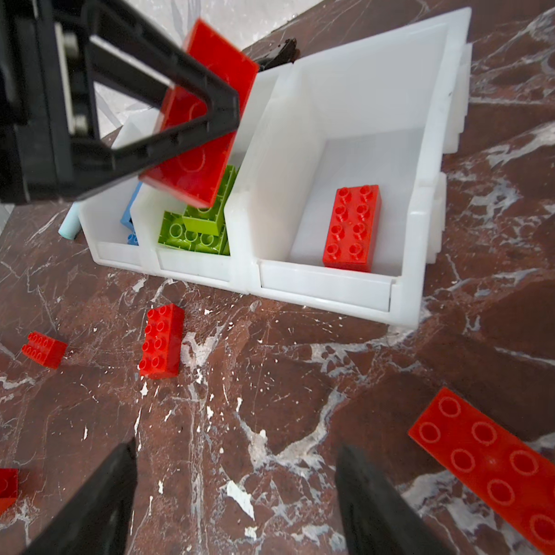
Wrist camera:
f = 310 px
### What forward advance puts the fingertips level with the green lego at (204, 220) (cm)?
Around 19.7 cm.

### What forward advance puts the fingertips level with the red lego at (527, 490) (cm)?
Around 2.1 cm.

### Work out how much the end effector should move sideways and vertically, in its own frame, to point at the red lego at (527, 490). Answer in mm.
Right: 133 mm; down: 52 mm.

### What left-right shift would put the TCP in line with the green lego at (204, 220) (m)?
Left: 0.020 m.

